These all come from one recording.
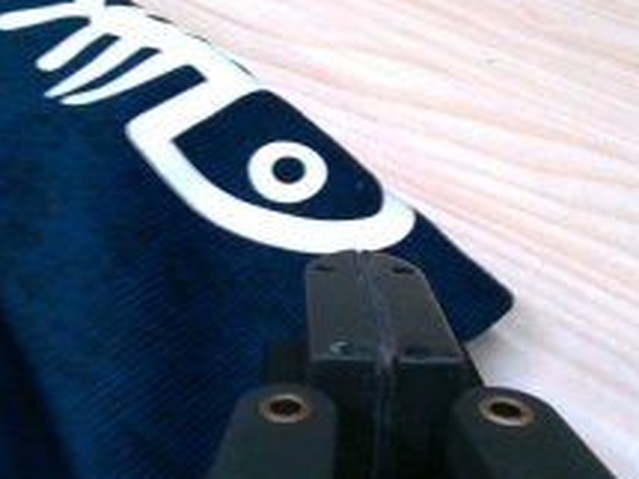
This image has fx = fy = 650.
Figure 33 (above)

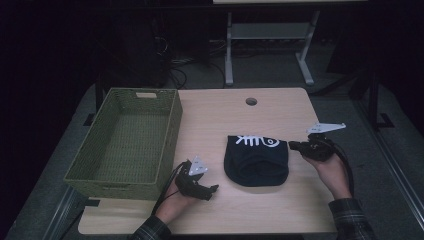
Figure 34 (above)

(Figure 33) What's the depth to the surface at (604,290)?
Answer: 18.6 cm.
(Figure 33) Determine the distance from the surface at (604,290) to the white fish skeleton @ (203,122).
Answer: 12.1 cm.
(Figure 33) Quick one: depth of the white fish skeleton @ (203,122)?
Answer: 17.0 cm.
